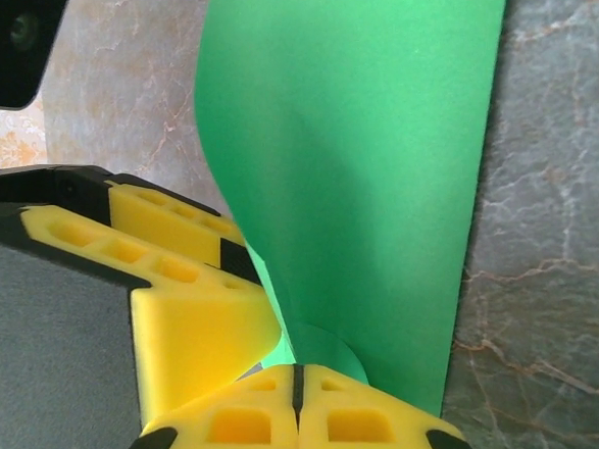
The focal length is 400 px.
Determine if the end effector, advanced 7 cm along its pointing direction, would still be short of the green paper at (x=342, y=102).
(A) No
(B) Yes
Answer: A
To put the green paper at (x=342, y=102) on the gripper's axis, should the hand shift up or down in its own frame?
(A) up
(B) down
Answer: A
